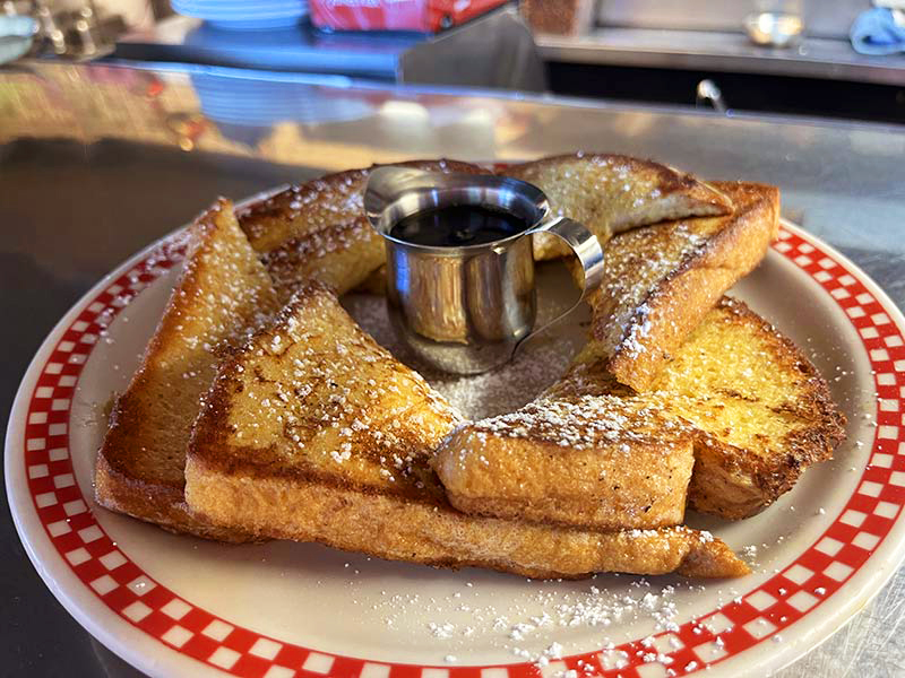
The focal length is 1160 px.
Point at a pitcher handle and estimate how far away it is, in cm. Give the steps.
Pixel: (585, 259)
Edge pixels: (514, 356), (582, 224)
Size in pixels = sqrt((582 - 514)**2 + (356 - 224)**2) = 148 px
True size ~ 4.2 cm
Depth = focal length * true size / size in pixels = 1160 * 4.2 / 148 = 32.9 cm
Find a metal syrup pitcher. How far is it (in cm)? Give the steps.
Pixel: (468, 277)
Edge pixels: (371, 173), (539, 331)
Size in pixels = sqrt((539 - 371)**2 + (331 - 173)**2) = 231 px
True size ~ 6.8 cm
Depth = focal length * true size / size in pixels = 1160 * 6.8 / 231 = 34.1 cm
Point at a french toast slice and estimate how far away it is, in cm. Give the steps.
Pixel: (371, 463)
Edge pixels: (208, 396), (742, 572)
Size in pixels = sqrt((742 - 208)**2 + (572 - 396)**2) = 562 px
True size ~ 13.8 cm
Depth = focal length * true size / size in pixels = 1160 * 13.8 / 562 = 28.5 cm
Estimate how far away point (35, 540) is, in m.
0.285
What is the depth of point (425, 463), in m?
0.288
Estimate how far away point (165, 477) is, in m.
0.294
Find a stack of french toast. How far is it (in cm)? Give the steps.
Pixel: (429, 470)
Edge pixels: (118, 402), (819, 380)
Size in pixels = sqrt((819 - 118)**2 + (402 - 380)**2) = 701 px
True size ~ 18.4 cm
Depth = focal length * true size / size in pixels = 1160 * 18.4 / 701 = 30.4 cm
